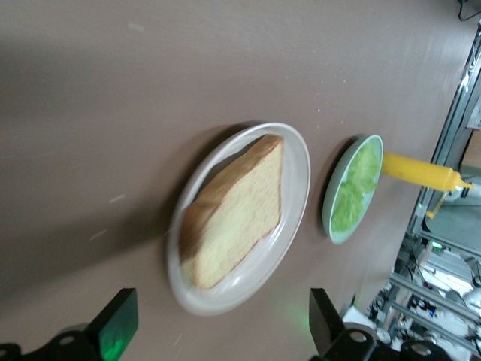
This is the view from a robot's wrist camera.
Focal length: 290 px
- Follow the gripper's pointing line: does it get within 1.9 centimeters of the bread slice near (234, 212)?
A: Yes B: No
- B: No
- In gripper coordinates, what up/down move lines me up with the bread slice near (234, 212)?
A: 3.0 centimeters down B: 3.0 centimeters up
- B: 3.0 centimeters up
